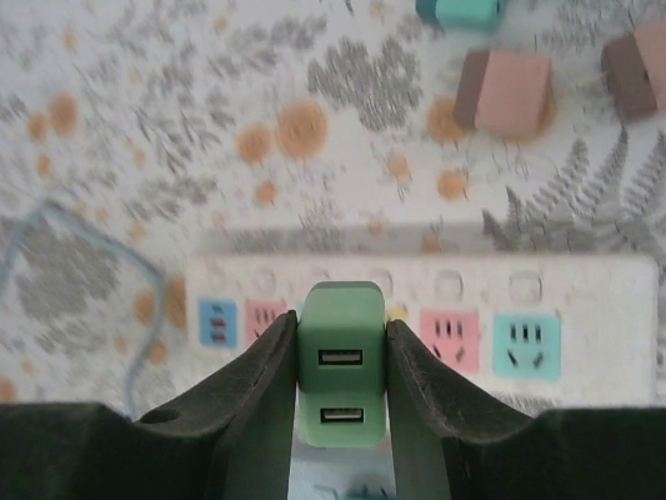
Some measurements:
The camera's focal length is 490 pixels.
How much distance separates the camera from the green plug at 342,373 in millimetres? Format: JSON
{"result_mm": 137}
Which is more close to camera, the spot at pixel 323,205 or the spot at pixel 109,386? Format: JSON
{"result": "spot at pixel 323,205"}
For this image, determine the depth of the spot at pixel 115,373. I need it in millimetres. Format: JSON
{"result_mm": 451}
